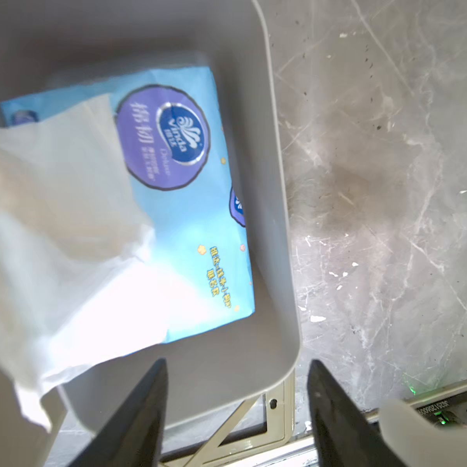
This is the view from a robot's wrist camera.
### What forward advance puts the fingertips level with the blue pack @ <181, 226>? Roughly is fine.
6 cm

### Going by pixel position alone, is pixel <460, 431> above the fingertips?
no

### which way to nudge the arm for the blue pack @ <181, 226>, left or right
left

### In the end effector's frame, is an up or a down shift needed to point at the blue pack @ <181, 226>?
up

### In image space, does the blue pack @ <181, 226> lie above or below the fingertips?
above

